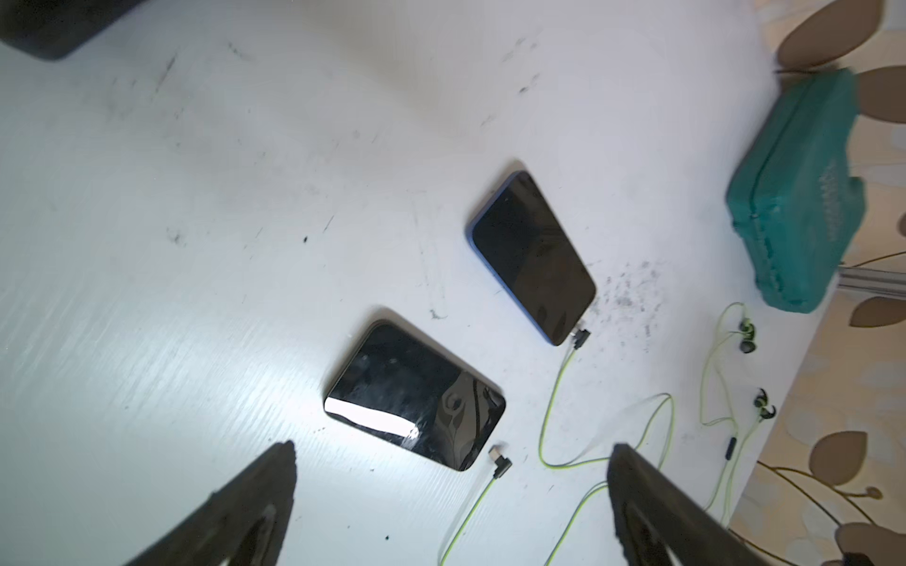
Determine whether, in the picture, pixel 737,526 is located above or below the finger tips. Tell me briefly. In the picture, pixel 737,526 is below the finger tips.
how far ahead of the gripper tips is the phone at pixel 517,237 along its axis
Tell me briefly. Close to 18cm.
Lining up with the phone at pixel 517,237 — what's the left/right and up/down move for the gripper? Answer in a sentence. Move 5cm to the right and 0cm up to align with the phone at pixel 517,237.
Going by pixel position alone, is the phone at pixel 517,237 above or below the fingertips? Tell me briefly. The phone at pixel 517,237 appears above the fingertips in the photo.
